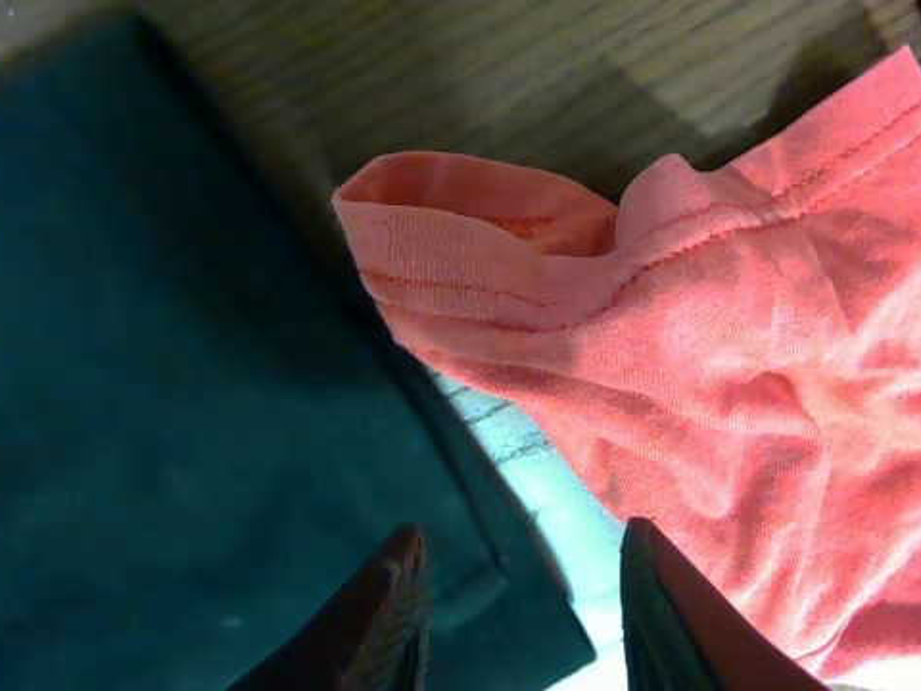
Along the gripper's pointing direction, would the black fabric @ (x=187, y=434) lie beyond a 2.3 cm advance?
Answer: yes
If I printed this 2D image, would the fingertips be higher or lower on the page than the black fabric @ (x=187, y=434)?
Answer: lower
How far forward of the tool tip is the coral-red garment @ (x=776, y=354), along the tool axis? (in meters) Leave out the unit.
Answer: 0.044
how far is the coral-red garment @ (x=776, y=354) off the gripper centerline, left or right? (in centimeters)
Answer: right: 5.3
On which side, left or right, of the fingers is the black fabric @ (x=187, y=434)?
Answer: left
